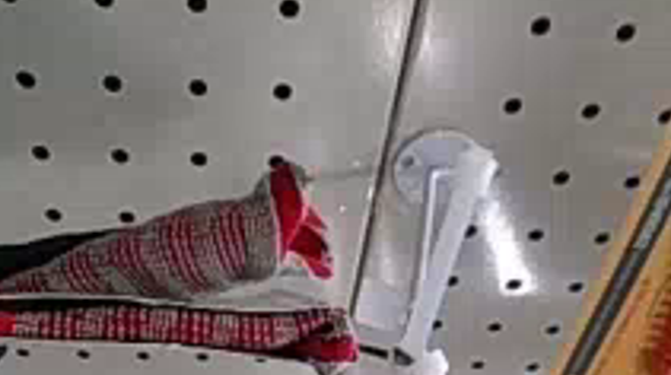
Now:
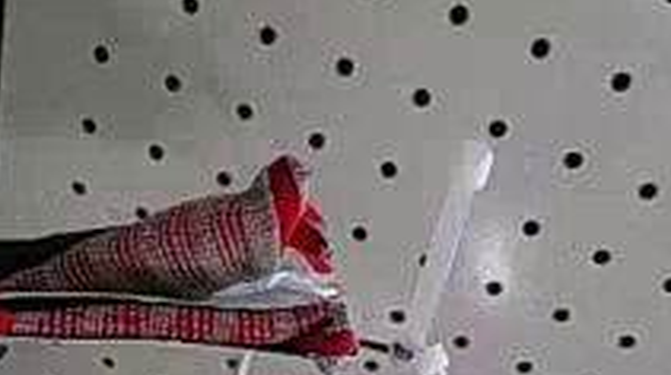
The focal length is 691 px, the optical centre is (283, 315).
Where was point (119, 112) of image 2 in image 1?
out of view
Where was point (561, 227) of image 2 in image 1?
out of view
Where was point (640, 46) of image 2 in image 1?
out of view
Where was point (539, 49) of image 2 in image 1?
out of view
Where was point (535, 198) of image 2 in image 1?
out of view
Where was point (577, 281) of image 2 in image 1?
out of view
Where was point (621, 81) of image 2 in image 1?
out of view
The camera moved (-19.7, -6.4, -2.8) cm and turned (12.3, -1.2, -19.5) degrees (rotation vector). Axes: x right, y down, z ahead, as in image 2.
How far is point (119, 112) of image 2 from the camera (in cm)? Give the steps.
Same point in image 1: out of view, so can't triangulate
Depth: about 26.8 cm
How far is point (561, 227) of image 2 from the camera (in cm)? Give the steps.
Same point in image 1: out of view, so can't triangulate
Depth: about 25.6 cm
